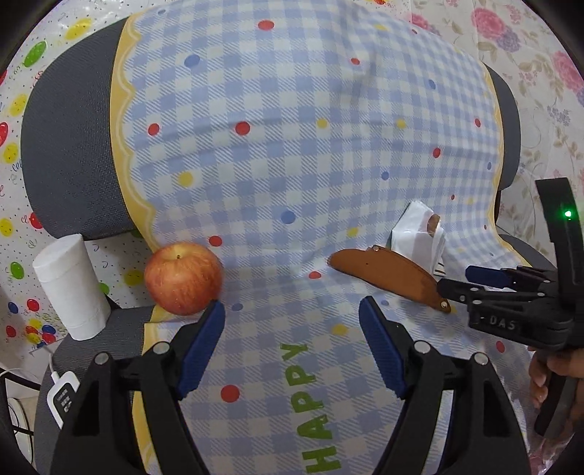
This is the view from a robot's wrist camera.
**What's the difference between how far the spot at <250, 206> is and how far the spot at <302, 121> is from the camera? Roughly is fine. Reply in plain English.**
How much farther the spot at <250, 206> is than the spot at <302, 121> from the camera: 0.04 m.

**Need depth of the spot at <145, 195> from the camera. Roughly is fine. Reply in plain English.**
The spot at <145, 195> sits 0.18 m from the camera.

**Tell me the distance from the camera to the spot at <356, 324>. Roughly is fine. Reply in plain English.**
The spot at <356, 324> has a depth from the camera of 0.19 m.

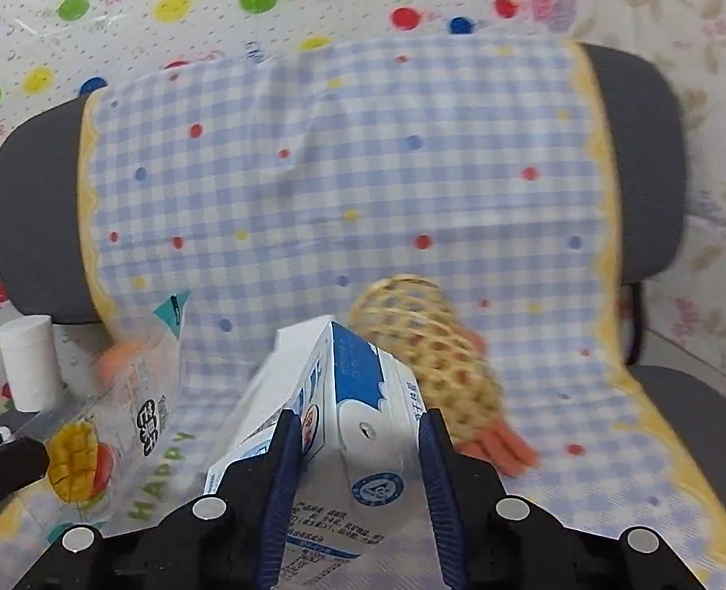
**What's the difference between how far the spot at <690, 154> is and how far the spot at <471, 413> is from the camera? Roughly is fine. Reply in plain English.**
How much farther the spot at <690, 154> is than the spot at <471, 413> from the camera: 0.16 m.

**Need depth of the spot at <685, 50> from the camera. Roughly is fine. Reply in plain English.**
The spot at <685, 50> sits 0.39 m from the camera.

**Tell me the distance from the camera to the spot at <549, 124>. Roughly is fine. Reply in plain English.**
The spot at <549, 124> has a depth from the camera of 0.40 m.

